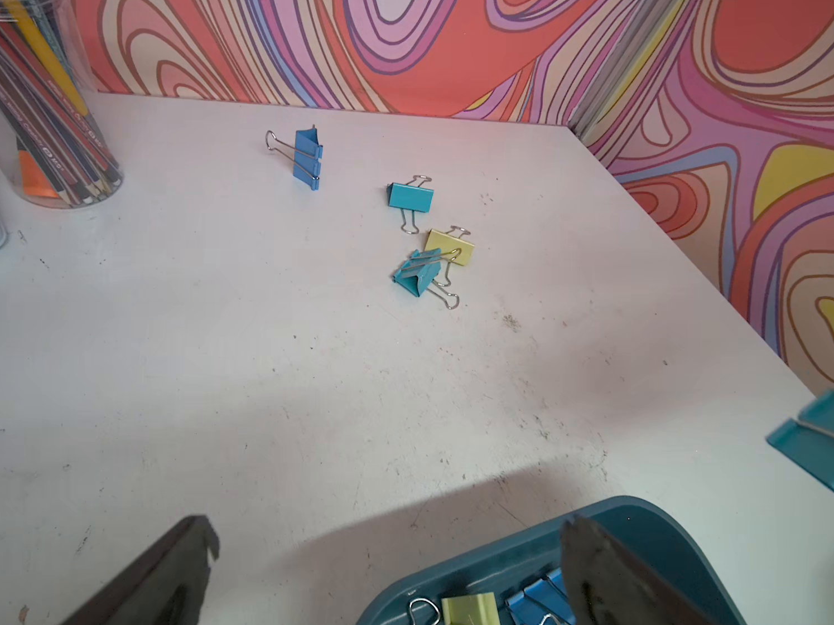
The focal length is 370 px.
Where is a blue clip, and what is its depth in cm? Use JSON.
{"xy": [814, 439], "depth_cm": 17.1}
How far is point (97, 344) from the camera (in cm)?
27.3
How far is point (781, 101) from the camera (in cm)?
50.8
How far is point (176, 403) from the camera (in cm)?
26.5
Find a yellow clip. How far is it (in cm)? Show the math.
Position in the image: (446, 241)
Opposite edges: (429, 233), (472, 251)
Size in pixels = √((472 - 429)² + (251 - 233)²) = 47 px
True size ≈ 5.1 cm
Depth = focal length · true size / size in pixels = 370 · 5.1 / 47 = 40.1 cm
